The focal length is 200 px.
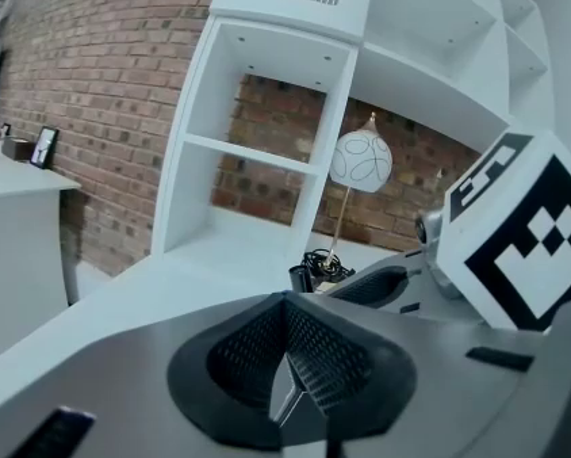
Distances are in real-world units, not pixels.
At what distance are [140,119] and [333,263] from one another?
0.799 metres

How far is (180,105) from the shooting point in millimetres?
301

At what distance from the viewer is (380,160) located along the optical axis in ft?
1.139

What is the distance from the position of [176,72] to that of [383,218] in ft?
2.938

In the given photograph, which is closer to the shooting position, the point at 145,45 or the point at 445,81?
the point at 445,81

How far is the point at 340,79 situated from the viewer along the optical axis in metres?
0.325

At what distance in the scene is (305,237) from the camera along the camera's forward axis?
373 millimetres

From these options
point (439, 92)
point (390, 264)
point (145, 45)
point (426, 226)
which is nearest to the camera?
point (426, 226)

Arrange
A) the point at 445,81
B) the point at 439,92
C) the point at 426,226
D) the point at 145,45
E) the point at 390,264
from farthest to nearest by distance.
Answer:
the point at 145,45
the point at 439,92
the point at 445,81
the point at 390,264
the point at 426,226

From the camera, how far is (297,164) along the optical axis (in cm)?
33.6

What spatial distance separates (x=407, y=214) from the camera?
67.4cm

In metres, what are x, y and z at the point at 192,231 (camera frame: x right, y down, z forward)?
(-0.241, 0.010, 0.509)

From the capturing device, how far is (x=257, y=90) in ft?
1.816

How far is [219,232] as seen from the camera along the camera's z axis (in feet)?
1.904

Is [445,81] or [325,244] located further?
[325,244]

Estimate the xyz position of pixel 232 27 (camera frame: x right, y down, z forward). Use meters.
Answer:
(-0.102, -0.375, 0.265)

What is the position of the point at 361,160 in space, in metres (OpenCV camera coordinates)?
(0.142, -0.122, 0.348)

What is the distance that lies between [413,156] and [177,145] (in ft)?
2.342

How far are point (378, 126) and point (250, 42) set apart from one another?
47.4cm

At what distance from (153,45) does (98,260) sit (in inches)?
36.99

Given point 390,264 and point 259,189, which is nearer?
point 390,264

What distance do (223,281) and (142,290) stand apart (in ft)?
0.482

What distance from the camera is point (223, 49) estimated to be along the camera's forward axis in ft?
1.015
